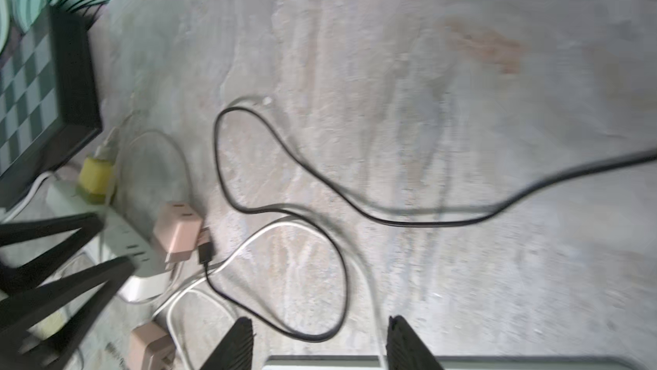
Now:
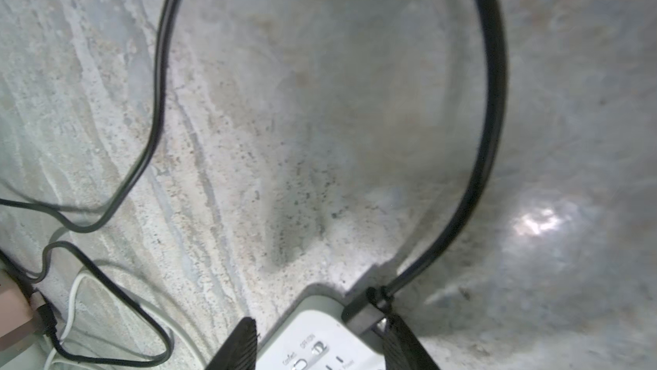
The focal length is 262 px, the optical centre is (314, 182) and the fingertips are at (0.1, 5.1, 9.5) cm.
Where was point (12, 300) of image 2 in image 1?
[196, 228]
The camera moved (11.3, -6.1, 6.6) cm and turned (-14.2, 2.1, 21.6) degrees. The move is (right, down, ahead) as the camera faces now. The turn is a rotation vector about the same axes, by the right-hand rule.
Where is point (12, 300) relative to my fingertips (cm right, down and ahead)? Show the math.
Match in image 1: (196, 228)
Lens distortion: small
Corrected for the turn = (196, 228) rotated by (14.2, -2.1, -21.6) degrees = (201, 206)
Disparity in x = 201 − 12 = 189 px
Pixels from centre = 201 − 314 = -113 px
Depth = (focal length × move right − pixels from centre × move ahead) ÷ disparity = (262 × 11.3 − (-113) × 6.6) ÷ 189 = (2960.6 − (-745.8)) ÷ 189 = 3706.4 ÷ 189 = 19.6 cm
Right of the camera ≈ -22.7 cm
Down from the camera ≈ 8.2 cm
Offset = (right, down, depth) − fingertips = (-22.7, 8.2, 19.6) − (0.1, 5.1, 9.5) = (-22.8, 3.1, 10.1) cm
Between the fingers? no
